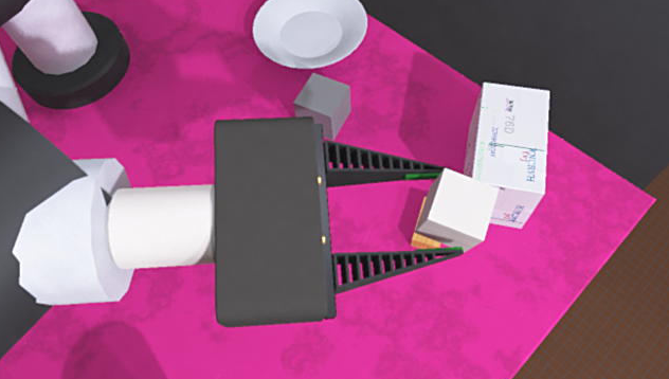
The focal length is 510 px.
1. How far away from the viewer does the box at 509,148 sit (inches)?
Maybe 18.8 inches.
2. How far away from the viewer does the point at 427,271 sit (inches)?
Maybe 19.9 inches.
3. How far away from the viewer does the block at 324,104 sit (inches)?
Maybe 21.7 inches.
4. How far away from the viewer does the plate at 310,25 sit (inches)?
Maybe 26.1 inches.
